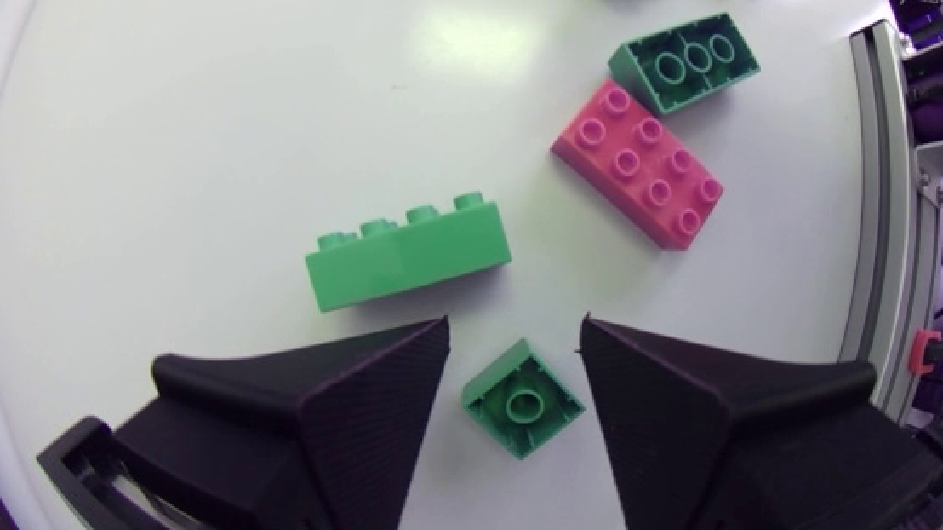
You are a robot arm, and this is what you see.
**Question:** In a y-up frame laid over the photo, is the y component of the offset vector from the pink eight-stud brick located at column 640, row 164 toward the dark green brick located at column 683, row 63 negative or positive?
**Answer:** Positive

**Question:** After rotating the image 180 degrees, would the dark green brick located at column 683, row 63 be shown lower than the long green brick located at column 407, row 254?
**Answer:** Yes

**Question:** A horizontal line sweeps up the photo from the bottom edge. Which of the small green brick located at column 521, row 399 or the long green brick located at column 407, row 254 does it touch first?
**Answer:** The small green brick

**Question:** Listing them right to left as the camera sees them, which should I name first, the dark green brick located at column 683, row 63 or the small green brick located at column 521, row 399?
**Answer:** The dark green brick

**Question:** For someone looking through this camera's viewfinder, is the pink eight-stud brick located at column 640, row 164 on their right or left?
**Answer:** Right

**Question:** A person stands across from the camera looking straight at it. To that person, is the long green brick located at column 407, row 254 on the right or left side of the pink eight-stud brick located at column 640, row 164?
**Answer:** Right

